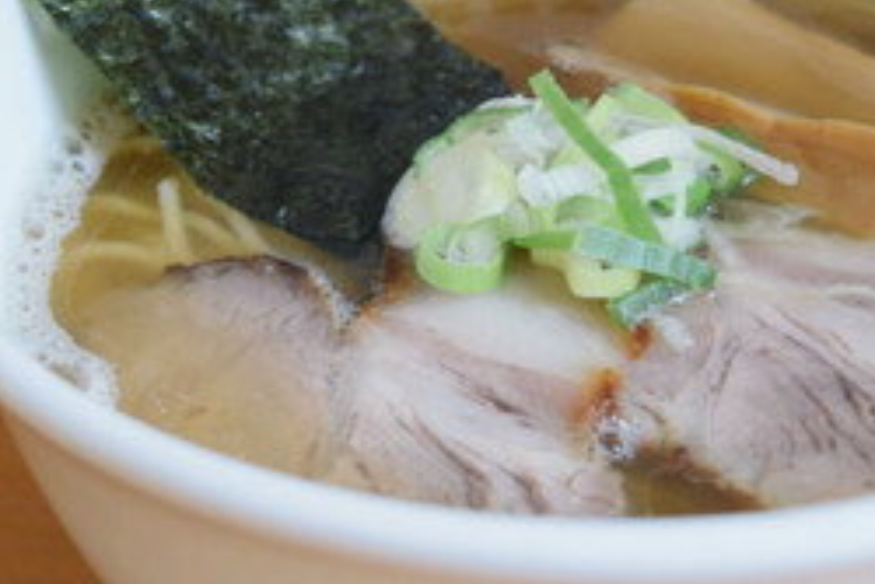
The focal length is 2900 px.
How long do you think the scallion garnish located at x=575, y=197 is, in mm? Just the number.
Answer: 54
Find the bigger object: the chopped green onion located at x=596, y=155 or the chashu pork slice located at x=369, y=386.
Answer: chashu pork slice
